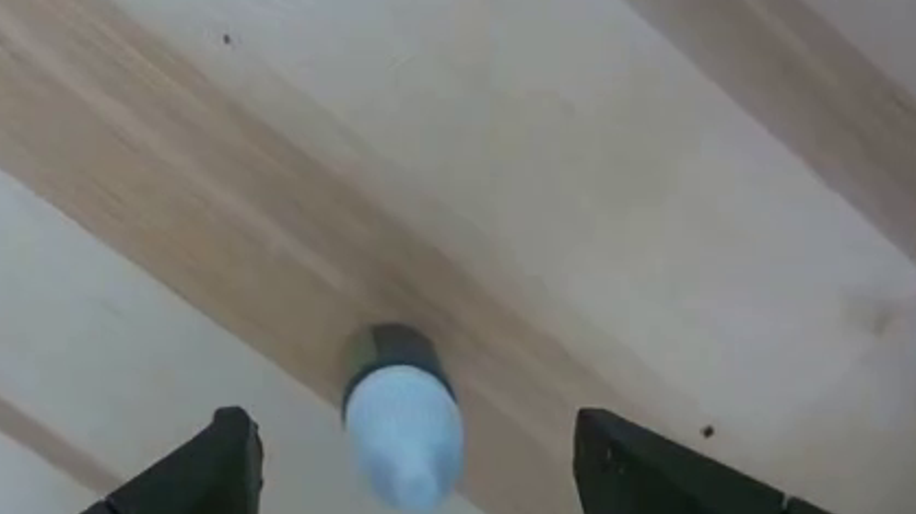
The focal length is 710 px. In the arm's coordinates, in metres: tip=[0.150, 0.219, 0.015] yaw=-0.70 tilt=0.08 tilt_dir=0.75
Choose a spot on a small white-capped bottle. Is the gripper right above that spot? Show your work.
Small white-capped bottle: pixel (401, 403)
Going straight down, the gripper lands at: (422, 434)
Error right in the image: about -0.003 m
Error up in the image: about 0.007 m
Image right, in the arm's axes = (cos(yaw), sin(yaw)) = (cos(-0.70), sin(-0.70)) = (0.765, -0.644)
Image up, in the arm's axes = (-sin(yaw), cos(yaw)) = (0.644, 0.765)
Move = error right * image right + error up * image up = -0.003 * (0.765, -0.644) + 0.007 * (0.644, 0.765) = (0.002, 0.007) m
Goal = tip + move = (0.150, 0.219) + (0.002, 0.007) = (0.152, 0.226) m
Distance to move = sqrt(0.002^2 + 0.007^2) = 0.007 m
Lined up (within 0.02 m)? 0.007 < 0.02, so yes
